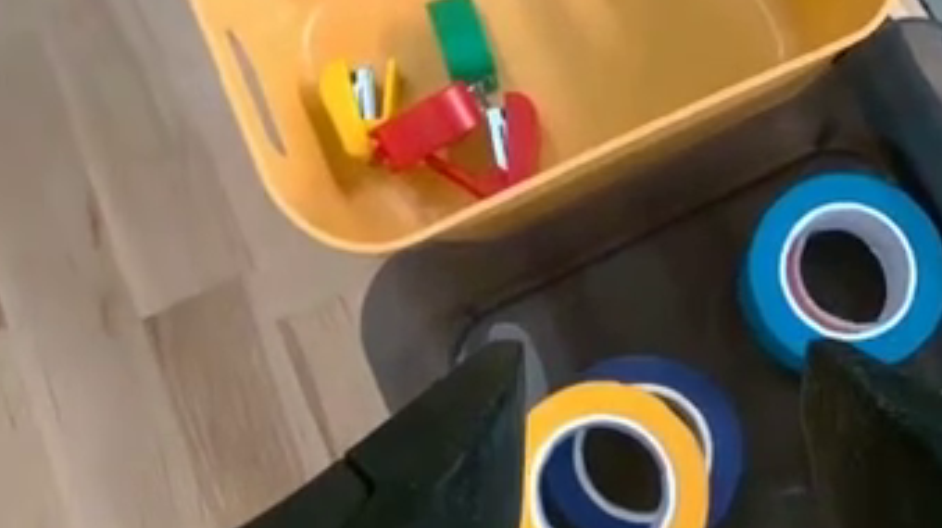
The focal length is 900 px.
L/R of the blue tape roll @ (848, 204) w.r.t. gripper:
right
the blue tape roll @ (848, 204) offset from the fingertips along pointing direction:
0.17 m
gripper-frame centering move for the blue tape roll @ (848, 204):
right: 0.07 m, down: 0.04 m
